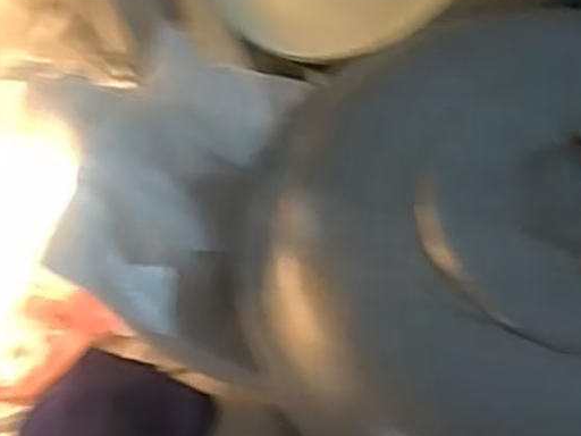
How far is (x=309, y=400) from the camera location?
0.512 metres

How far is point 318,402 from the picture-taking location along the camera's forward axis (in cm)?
51.2

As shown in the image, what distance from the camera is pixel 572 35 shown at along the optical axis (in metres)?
0.654

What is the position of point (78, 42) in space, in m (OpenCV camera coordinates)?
(-0.125, -0.103, 0.555)

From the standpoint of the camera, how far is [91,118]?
1.811 feet

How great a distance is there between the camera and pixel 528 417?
51.2 cm

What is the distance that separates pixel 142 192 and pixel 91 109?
0.198 feet

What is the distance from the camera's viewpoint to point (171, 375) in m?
0.630

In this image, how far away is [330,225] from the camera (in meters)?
0.548

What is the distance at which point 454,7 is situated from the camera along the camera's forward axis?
2.255ft

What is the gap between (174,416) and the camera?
61.4 centimetres

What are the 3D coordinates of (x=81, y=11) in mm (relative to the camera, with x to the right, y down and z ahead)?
(-119, -116, 532)

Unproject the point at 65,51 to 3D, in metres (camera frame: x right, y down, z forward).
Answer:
(-0.133, -0.098, 0.554)
